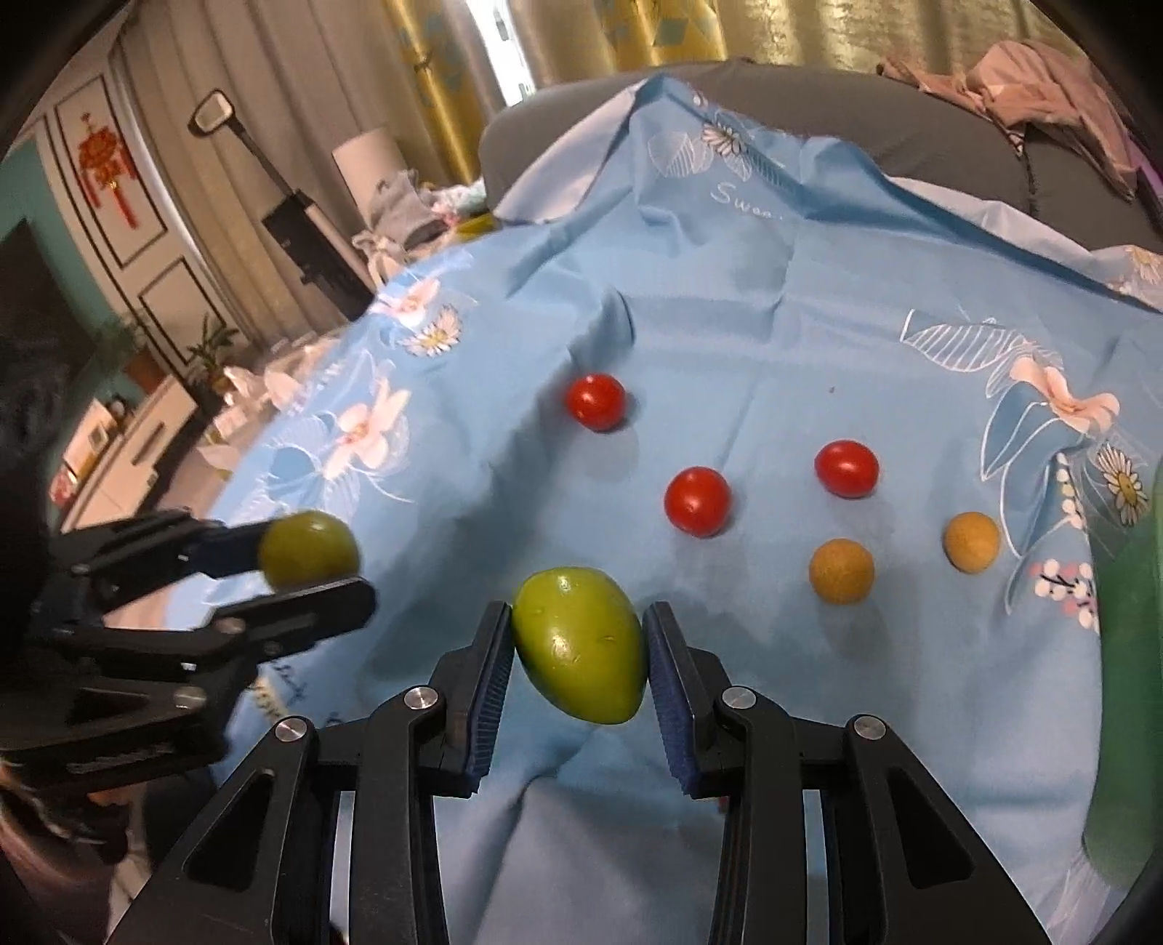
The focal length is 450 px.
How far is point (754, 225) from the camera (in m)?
0.326
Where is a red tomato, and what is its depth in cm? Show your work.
Pixel: (696, 503)
Endpoints: (685, 531), (711, 469)
Span in pixels = √((711 − 685)² + (531 − 469)²) = 67 px
True span ≈ 2.8 cm
Distance = focal length × true span ÷ span in pixels = 450 × 2.8 ÷ 67 = 18.8 cm
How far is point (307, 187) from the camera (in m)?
0.997
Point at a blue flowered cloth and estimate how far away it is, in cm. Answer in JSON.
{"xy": [773, 300], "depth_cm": 23.6}
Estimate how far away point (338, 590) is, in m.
0.115
